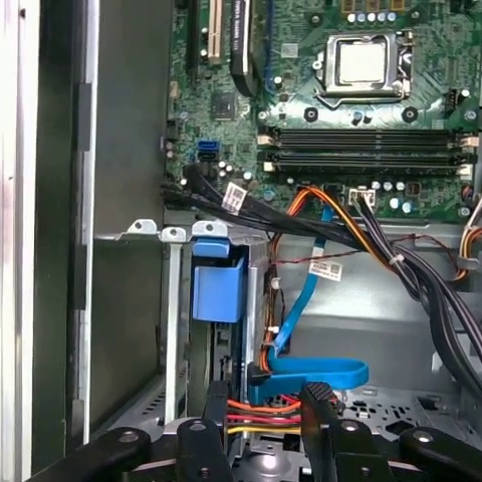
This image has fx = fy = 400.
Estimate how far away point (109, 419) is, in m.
0.248
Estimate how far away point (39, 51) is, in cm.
18.5
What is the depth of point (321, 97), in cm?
31.6
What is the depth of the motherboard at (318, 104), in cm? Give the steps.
True span ~ 24.6 cm
Endpoints: (169, 98), (480, 112)
Span in the image = sqrt((480 - 169)**2 + (112 - 98)**2) = 311 px
Depth = focal length * true span / span in the image = 400 * 24.6 / 311 = 31.6 cm
